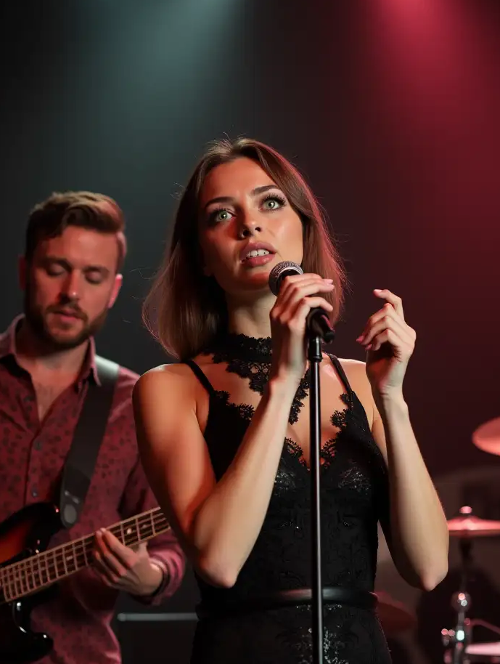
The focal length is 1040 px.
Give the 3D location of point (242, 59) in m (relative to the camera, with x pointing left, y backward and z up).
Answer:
(0.04, -4.77, 1.24)

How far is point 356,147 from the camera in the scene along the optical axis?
479 centimetres

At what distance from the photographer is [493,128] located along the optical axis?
15.9 feet

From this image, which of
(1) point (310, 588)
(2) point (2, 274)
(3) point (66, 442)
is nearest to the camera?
(1) point (310, 588)

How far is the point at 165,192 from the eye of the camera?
462 cm

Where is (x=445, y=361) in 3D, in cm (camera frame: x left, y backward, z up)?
(-90, -480, -14)

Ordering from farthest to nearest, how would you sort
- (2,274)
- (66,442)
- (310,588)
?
(2,274) → (66,442) → (310,588)

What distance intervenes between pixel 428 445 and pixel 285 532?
10.8 feet

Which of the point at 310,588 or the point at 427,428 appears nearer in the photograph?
the point at 310,588

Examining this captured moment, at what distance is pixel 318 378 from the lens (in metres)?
1.41

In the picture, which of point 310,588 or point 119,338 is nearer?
point 310,588

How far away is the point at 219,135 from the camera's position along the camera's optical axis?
4.64 m

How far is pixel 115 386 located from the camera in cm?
308

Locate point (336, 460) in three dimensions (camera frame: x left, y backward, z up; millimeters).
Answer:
(-137, -1654, -205)

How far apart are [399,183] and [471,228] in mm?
394

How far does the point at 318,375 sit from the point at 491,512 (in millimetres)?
3638

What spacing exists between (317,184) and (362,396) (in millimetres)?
3006

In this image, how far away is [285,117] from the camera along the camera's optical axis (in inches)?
187

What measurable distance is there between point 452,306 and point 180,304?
3071 millimetres

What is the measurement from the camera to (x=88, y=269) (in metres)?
3.07

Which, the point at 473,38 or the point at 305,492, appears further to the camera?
the point at 473,38

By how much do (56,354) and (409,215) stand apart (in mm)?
2279

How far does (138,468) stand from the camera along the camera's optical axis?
9.68 feet
